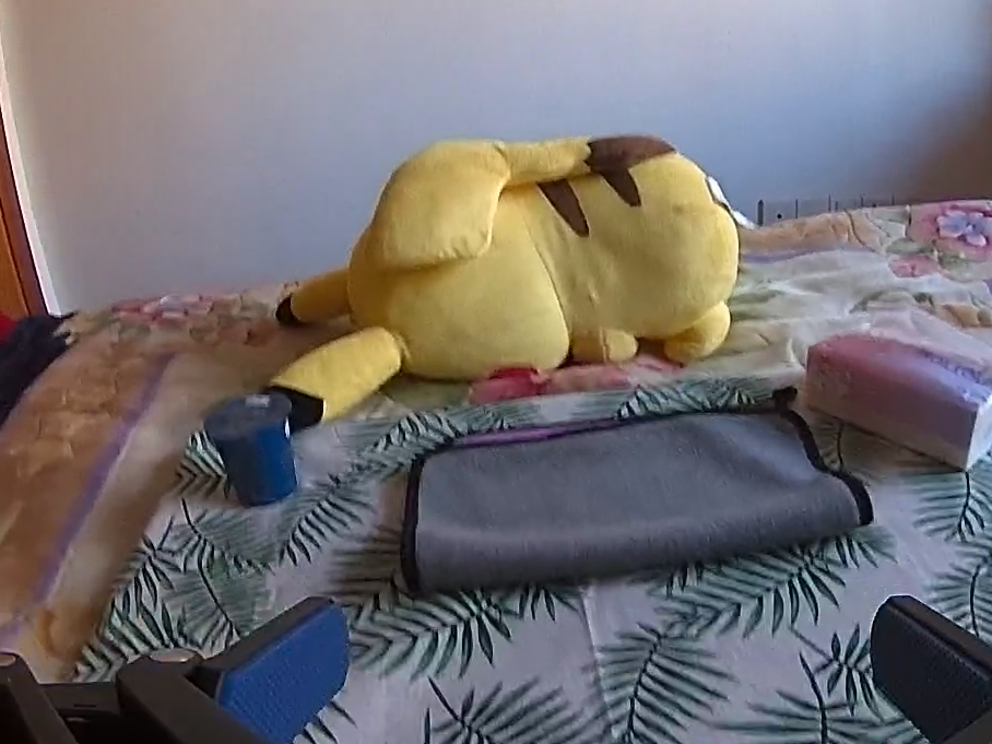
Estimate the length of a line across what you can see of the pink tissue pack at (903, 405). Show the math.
Real size ≈ 7.5 cm
Edge pixels: (891, 443), (923, 350)
Size in the image = √((923 − 891)² + (443 − 350)²) = 98 px
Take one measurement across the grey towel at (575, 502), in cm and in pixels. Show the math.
Real size ≈ 29.6 cm
Edge pixels: (401, 527), (831, 467)
Size in the image = √((831 − 401)² + (527 − 467)²) = 434 px
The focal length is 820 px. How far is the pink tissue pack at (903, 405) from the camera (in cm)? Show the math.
Depth = focal length × real size / size in the image = 820 × 7.5 / 98 = 62.8 cm
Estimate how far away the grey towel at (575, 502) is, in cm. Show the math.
Depth = focal length × real size / size in the image = 820 × 29.6 / 434 = 55.9 cm
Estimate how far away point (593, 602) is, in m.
0.461
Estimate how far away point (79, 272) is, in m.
1.638
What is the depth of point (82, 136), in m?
1.486
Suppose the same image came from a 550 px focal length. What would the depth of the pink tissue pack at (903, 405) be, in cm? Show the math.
Depth = focal length × real size / size in the image = 550 × 7.5 / 98 = 42.1 cm
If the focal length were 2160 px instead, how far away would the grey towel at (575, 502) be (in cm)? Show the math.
Depth = focal length × real size / size in the image = 2160 × 29.6 / 434 = 147.3 cm
